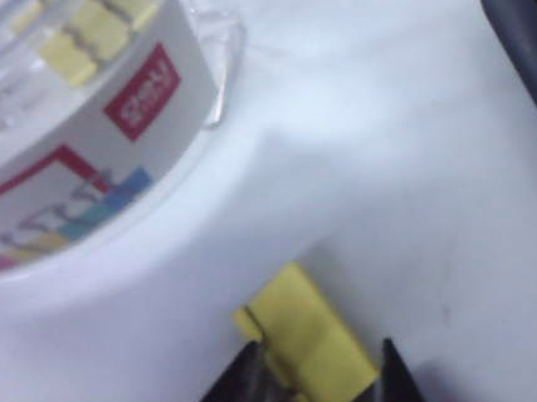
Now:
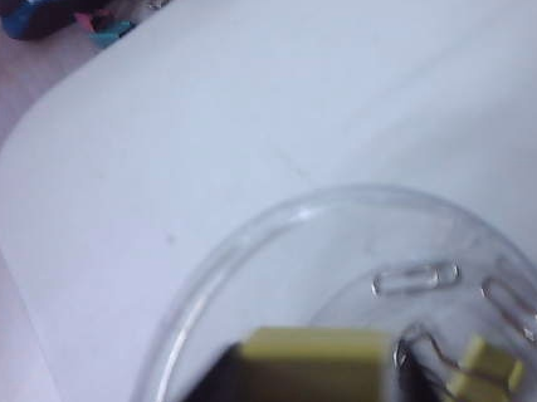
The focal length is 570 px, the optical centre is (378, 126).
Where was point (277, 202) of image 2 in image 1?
out of view
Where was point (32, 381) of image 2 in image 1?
out of view
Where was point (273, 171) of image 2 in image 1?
out of view
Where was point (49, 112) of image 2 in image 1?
out of view
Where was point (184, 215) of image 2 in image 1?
out of view
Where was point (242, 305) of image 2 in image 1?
out of view
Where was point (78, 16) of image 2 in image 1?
out of view
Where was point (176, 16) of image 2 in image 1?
out of view
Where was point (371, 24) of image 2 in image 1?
out of view
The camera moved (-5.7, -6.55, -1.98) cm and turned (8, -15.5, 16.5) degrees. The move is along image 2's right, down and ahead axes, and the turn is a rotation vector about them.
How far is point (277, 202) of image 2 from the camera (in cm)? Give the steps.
Match in image 1: out of view, so can't triangulate
Estimated depth ≈ 21.9 cm
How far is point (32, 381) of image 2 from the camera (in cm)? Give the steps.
Match in image 1: out of view, so can't triangulate
Estimated depth ≈ 28.5 cm
